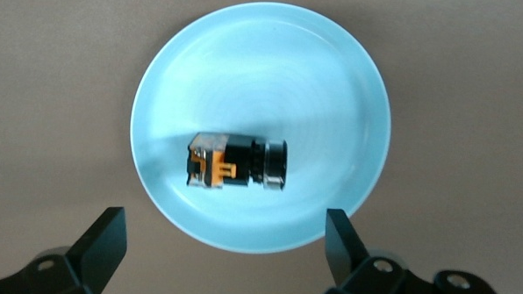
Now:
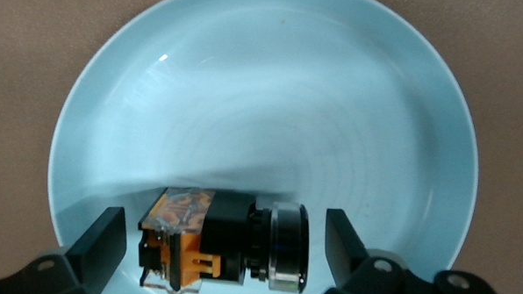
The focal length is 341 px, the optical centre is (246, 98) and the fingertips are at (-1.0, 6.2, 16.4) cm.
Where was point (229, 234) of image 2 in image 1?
[240, 153]
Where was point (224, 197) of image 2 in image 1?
[236, 136]
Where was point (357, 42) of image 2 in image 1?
[319, 43]
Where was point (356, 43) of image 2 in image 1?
[319, 43]
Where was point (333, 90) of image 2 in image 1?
[304, 72]
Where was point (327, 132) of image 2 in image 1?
[300, 98]
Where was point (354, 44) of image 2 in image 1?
[317, 44]
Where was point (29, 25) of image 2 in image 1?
[116, 27]
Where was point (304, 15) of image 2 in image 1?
[287, 25]
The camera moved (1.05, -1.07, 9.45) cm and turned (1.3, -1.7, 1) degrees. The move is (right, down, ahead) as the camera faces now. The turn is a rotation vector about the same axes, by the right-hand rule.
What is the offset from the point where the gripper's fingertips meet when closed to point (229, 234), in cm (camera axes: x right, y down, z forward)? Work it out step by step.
Match in image 1: (240, 153)
Lens distortion: small
With the camera's turn undone = (240, 153) rotated by (-1.3, 1.7, -1) degrees = (251, 161)
Shift in y = 161 - 234 = -73 px
Pixels from centre = 161 - 98 = 63 px
Depth = (focal length * move down - pixels from centre * move ahead) / shift = (341 * (-1.07) - 63 * 9.45) / (-73) = (-364.87 - 595.35) / (-73) = -960.22 / (-73) = 13.2 cm
Right of the camera = (x - centre x) * depth / focal length = (229 - 246) * 13.2 / 341 = -0.7 cm
Down from the camera = (y - centre y) * depth / focal length = (234 - 98) * 13.2 / 341 = 5.3 cm
From the fingertips = (right, down, depth) - fingertips = (-0.7, 5.3, 13.2) - (-1.0, 6.2, 16.4) = (0.3, -0.9, -3.2) cm
Between the fingers? maybe
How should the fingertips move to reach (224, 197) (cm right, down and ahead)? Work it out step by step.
Match in image 1: (236, 136)
Lens distortion: small
With the camera's turn undone = (236, 136) rotated by (-1.3, 1.7, -1) degrees = (247, 144)
Shift in y = 144 - 197 = -53 px
Pixels from centre = 144 - 98 = 46 px
Depth = (focal length * move down - pixels from centre * move ahead) / shift = (341 * (-1.07) - 46 * 9.45) / (-53) = (-364.87 - 434.7) / (-53) = -799.57 / (-53) = 15.1 cm
Right of the camera = (x - centre x) * depth / focal length = (224 - 246) * 15.1 / 341 = -1.0 cm
Down from the camera = (y - centre y) * depth / focal length = (197 - 98) * 15.1 / 341 = 4.4 cm
From the fingertips = (right, down, depth) - fingertips = (-1.0, 4.4, 15.1) - (-1.0, 6.2, 16.4) = (0.0, -1.8, -1.3) cm
Between the fingers? no
